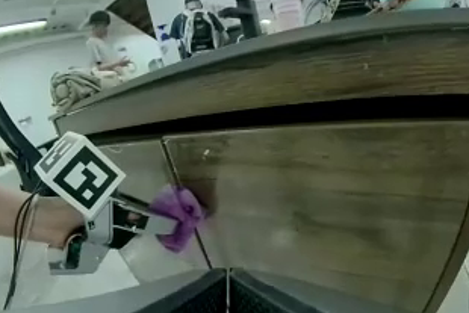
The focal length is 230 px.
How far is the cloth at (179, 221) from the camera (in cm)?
34.3
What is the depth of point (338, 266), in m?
0.270
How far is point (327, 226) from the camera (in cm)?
25.1
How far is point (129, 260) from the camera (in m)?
0.634
